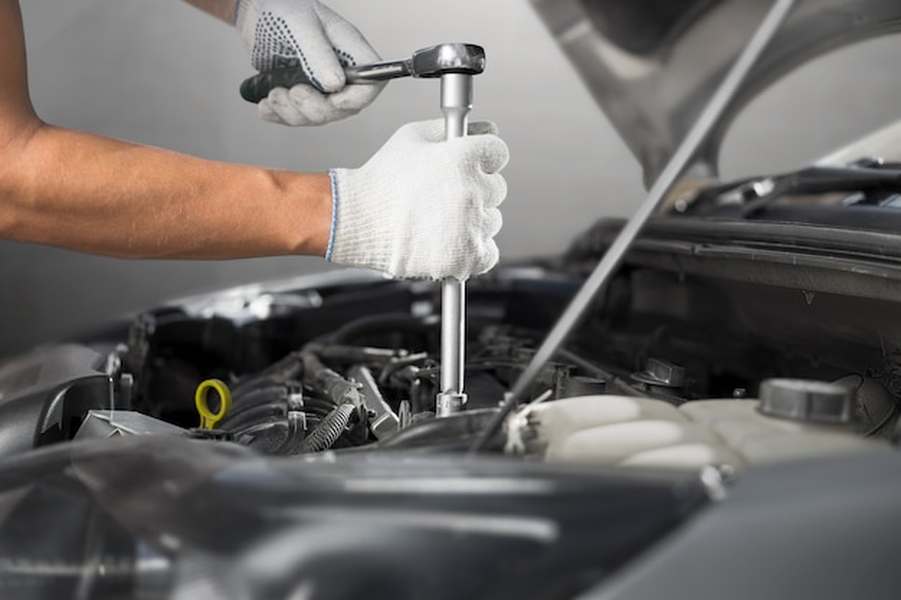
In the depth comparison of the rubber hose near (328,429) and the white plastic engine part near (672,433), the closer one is the white plastic engine part.
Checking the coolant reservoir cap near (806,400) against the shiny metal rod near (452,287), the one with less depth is the coolant reservoir cap.
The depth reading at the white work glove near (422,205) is 109.6 centimetres.
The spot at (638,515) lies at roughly 80.9 centimetres from the camera.
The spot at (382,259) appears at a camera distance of 112.3 centimetres.
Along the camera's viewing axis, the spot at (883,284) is 114.3 centimetres out.
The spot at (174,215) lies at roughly 111.2 centimetres from the camera.
